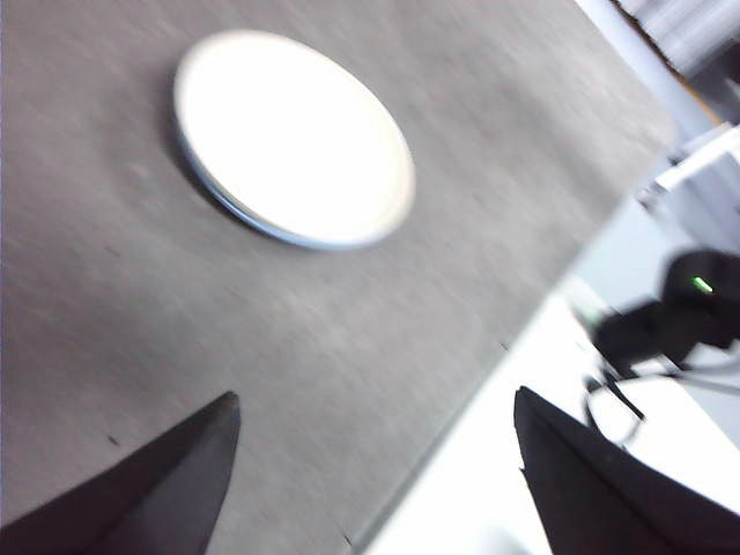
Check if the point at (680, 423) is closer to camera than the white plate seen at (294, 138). Nope.
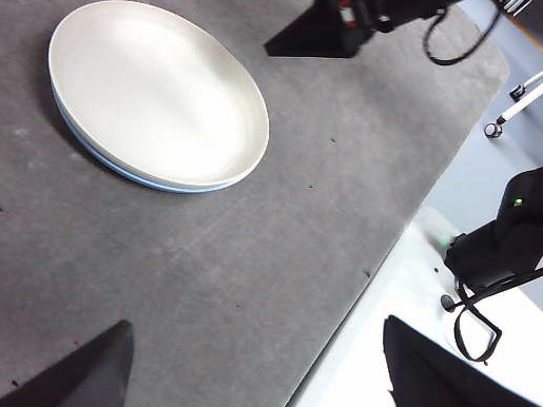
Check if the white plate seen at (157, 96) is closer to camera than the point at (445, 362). Nope.
